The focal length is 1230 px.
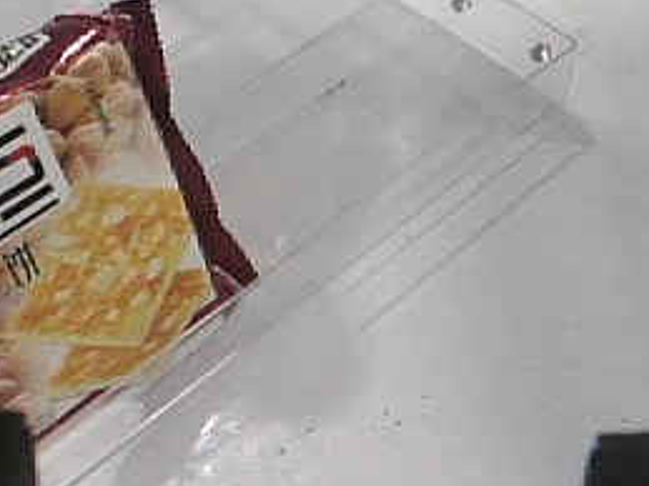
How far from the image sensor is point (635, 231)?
0.476m

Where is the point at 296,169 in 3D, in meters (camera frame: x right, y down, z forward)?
(-0.011, -0.030, 0.500)

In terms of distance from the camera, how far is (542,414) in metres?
0.426

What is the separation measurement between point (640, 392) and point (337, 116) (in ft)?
0.568

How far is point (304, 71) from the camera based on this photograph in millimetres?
538

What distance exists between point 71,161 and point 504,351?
17.3cm

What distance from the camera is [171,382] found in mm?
434

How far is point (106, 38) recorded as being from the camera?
363 mm

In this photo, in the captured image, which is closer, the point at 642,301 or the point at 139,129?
the point at 139,129

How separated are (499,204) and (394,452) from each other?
12.0 centimetres

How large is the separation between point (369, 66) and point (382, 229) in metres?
0.093

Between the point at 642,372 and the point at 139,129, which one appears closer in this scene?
the point at 139,129

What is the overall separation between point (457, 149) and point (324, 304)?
9.6cm

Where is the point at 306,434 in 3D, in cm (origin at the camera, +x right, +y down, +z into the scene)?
(-0.6, 6.6, 42.2)

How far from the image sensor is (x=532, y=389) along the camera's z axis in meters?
0.432

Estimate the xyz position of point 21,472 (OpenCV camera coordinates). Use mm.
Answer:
(-27, 20, 109)

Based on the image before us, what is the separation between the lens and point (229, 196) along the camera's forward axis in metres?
0.492

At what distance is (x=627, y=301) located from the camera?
1.495 ft

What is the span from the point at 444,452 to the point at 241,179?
14.6 cm

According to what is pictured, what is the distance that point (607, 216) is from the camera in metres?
0.482

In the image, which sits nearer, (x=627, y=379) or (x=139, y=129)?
(x=139, y=129)
